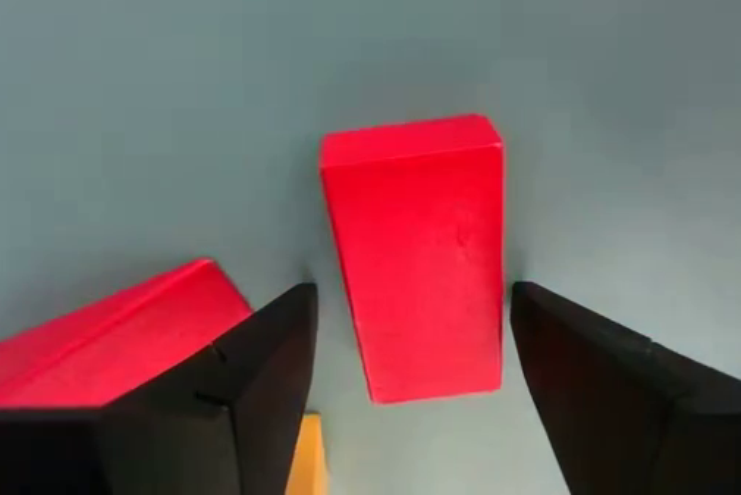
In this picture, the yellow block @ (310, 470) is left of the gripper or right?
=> left
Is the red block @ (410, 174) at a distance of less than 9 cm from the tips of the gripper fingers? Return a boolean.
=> True
